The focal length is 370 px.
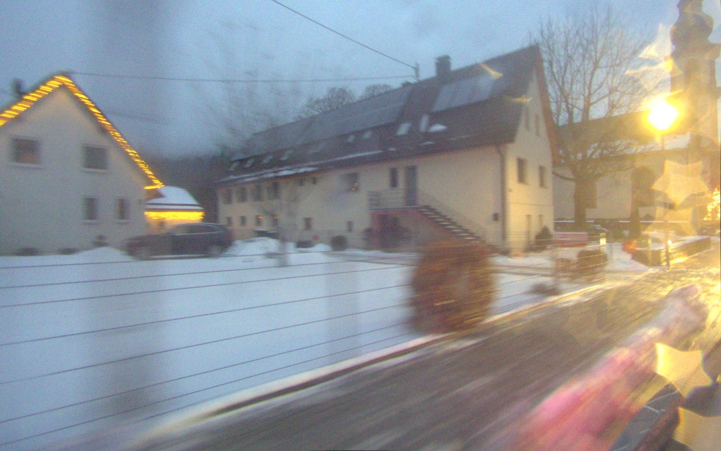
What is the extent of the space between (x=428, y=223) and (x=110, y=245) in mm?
17231

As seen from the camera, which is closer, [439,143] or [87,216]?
[439,143]

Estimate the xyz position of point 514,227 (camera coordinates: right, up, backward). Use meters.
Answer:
(7.10, -0.28, -16.66)

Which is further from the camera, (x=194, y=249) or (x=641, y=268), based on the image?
(x=194, y=249)

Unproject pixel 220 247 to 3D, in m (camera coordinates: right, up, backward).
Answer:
(-6.28, -1.20, -17.33)

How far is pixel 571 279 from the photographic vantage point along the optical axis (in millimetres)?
8550

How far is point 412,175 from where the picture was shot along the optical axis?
20.3 m

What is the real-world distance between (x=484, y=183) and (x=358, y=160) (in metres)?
7.46

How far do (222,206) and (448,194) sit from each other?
21.7 meters

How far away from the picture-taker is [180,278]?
319 inches

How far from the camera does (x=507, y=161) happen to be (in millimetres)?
16529

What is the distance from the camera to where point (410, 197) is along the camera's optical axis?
2033 cm

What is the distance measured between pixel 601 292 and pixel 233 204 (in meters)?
28.8

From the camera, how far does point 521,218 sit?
1740 cm

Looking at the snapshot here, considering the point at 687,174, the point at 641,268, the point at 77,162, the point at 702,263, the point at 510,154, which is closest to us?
the point at 641,268

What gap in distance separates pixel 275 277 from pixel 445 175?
12.4 metres

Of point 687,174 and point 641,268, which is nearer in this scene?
point 641,268

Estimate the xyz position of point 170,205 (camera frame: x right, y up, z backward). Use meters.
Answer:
(-14.05, 1.16, -28.26)

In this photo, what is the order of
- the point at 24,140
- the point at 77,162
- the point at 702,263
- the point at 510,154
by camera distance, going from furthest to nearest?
1. the point at 77,162
2. the point at 24,140
3. the point at 510,154
4. the point at 702,263

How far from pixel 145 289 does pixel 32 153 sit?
16891 mm

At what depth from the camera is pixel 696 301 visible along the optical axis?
593cm

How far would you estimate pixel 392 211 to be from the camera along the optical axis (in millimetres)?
19371

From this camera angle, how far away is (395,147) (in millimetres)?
20236
